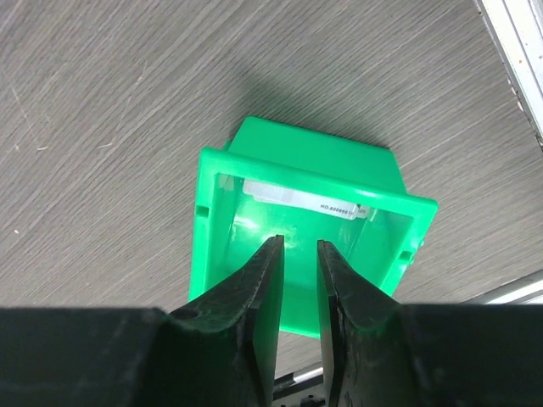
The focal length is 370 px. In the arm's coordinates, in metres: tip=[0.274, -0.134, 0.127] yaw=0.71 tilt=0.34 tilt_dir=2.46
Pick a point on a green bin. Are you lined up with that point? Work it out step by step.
Green bin: pixel (300, 184)
Where the gripper would land: (303, 195)
Offset right in the image ≈ -0.001 m
Offset up in the image ≈ 0.006 m
Image right, in the arm's axes = (cos(yaw), sin(yaw)) = (cos(0.71), sin(0.71)) = (0.758, 0.652)
Image up, in the arm's axes = (-sin(yaw), cos(yaw)) = (-0.652, 0.758)
Move = offset right × image right + offset up × image up = -0.001 × (0.758, 0.652) + 0.006 × (-0.652, 0.758) = (-0.005, 0.004) m
New position = tip + move = (0.274, -0.134) + (-0.005, 0.004) = (0.269, -0.130) m
Distance to move = √((-0.005)² + 0.004²) = 0.006 m
Lined up (within 0.02 m)? 0.006 < 0.02, so yes
